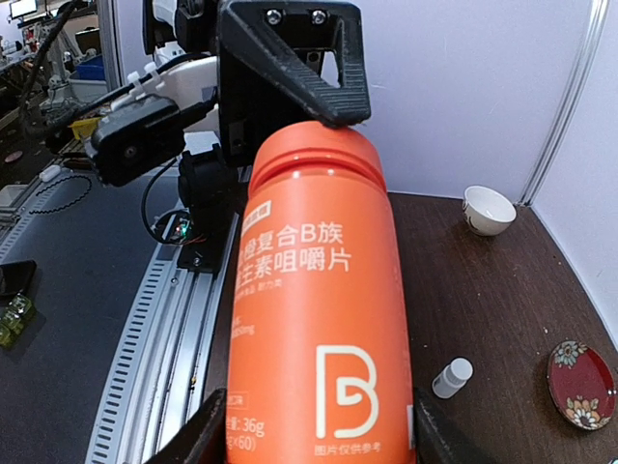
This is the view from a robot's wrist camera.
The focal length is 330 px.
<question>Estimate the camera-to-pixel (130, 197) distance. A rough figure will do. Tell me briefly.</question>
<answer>Relative to the camera, pixel (130, 197) sits at a depth of 23 inches.</answer>
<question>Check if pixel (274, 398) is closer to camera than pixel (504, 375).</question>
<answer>Yes.</answer>
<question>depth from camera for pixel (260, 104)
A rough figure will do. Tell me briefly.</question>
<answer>Looking through the camera, pixel (260, 104) is about 7 inches away.</answer>
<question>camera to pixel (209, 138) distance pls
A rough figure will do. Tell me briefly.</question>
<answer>Seen from the camera, pixel (209, 138) lies at a depth of 17 inches.</answer>
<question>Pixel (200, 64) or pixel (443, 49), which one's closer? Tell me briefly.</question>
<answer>Looking at pixel (443, 49) and pixel (200, 64), what sits nearer the lens is pixel (200, 64).</answer>
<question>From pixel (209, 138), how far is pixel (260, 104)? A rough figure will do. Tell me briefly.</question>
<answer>Straight-line distance, pixel (209, 138) to pixel (260, 104): 12 inches.</answer>
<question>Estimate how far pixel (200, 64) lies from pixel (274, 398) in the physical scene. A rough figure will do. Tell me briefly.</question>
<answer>Measured in 3D, the distance from pixel (274, 398) to pixel (200, 64) is 7 inches.</answer>
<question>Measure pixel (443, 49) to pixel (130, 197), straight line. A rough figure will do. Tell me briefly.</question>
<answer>Taking depth into account, pixel (443, 49) and pixel (130, 197) are 27 inches apart.</answer>
